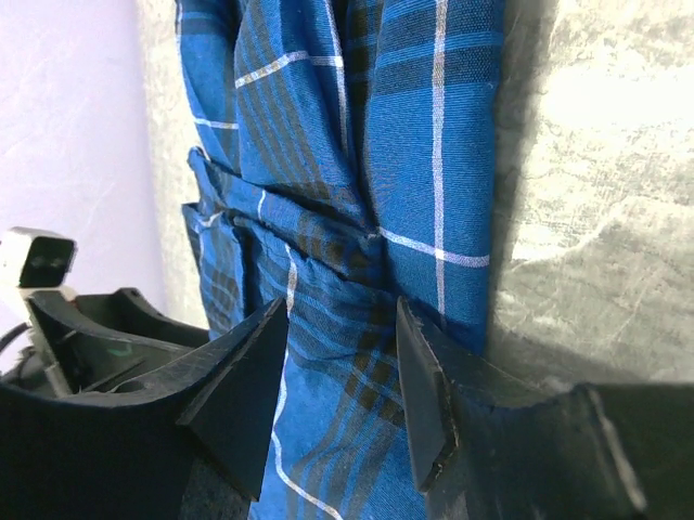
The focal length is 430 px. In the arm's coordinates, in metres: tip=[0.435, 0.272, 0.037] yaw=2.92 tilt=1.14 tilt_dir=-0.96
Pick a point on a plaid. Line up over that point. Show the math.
Plaid: at (343, 168)
Spot straight below the gripper: (340, 310)
Gap right in the picture ~ -0.009 m
Gap up in the picture ~ 0.049 m
Picture right, in the arm's axes = (cos(yaw), sin(yaw)) = (cos(2.92), sin(2.92)) = (-0.976, 0.220)
Picture up, in the arm's axes = (-sin(yaw), cos(yaw)) = (-0.220, -0.976)
Move = gap right * picture right + gap up * picture up = -0.009 * (-0.976, 0.220) + 0.049 * (-0.220, -0.976) = (-0.002, -0.050) m
Target = tip + move = (0.435, 0.272) + (-0.002, -0.050) = (0.433, 0.222) m
Length of the move = sqrt((-0.002)**2 + (-0.050)**2) = 0.050 m
Lined up already (within 0.02 m)? 0.050 >= 0.02, so no
